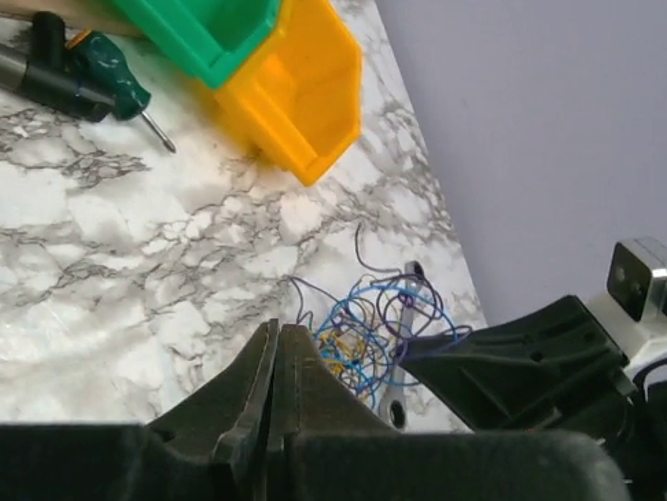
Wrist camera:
### Relative to the hand, does the screwdriver @ x=94, y=54 fall on the left or right?
left

### How far to go forward till I'm level with the screwdriver @ x=94, y=54?
25cm

